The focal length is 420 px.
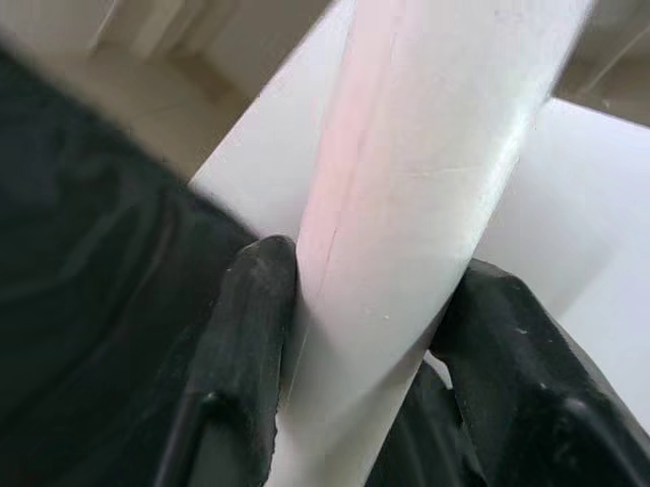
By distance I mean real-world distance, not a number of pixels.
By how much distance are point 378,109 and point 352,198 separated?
0.015 meters

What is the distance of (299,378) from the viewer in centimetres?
8.3

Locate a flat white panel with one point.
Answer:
(580, 232)

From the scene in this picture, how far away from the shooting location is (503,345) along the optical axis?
6.3 centimetres

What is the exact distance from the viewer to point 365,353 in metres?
0.078

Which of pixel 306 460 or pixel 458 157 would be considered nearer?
pixel 458 157

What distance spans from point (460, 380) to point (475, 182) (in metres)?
0.036

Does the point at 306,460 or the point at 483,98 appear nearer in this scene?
the point at 483,98

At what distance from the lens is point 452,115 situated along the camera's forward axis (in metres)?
0.064

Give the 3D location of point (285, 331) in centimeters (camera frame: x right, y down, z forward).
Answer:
(-0.8, 1.7, 7.9)

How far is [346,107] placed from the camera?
71 mm

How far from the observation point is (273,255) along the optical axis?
0.080 metres

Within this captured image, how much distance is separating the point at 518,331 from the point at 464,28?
4.6cm

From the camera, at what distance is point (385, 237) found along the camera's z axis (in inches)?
2.73

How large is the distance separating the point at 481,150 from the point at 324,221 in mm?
29

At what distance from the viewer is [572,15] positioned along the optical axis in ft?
0.206

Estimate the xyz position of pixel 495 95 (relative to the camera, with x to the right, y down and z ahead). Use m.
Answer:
(0.026, -0.023, 0.064)
